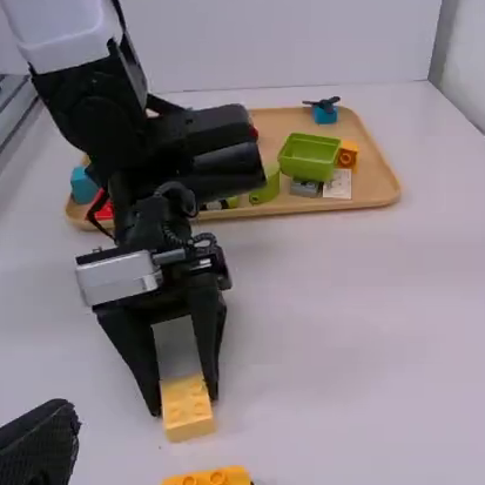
**Question:** Lateral offset direction of the yellow block located at (187, 408) relative to the TCP: left or right?
**Answer:** left

**Question:** By how much should the gripper move forward to bring its tips level with the yellow block located at (187, 408) (m)?
**Answer:** 0.163

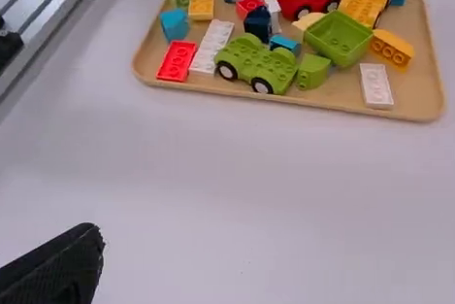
**Question:** Lateral offset direction of the tan tray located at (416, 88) relative to the TCP: left or right?
**Answer:** right

**Question:** By how much should the gripper move forward to bring its tips level with the green box-shaped block located at (337, 36) (m)?
**Answer:** 0.412

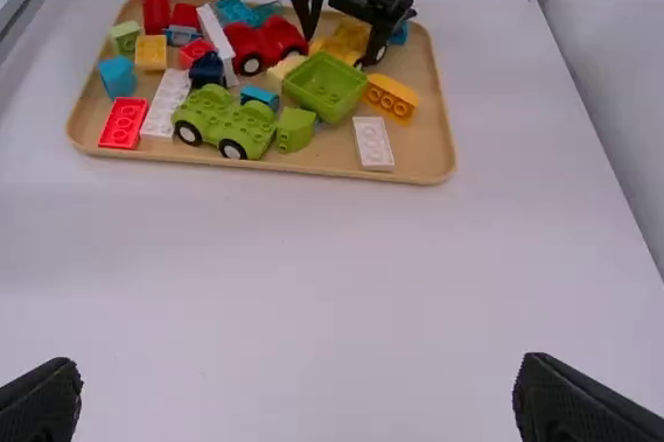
**Question:** Lateral offset direction of the tan tray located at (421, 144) relative to the TCP: left or right?
**Answer:** right

**Question:** By how much should the gripper move forward to bring its tips level with the tan tray (m)?
**Answer:** 0.387

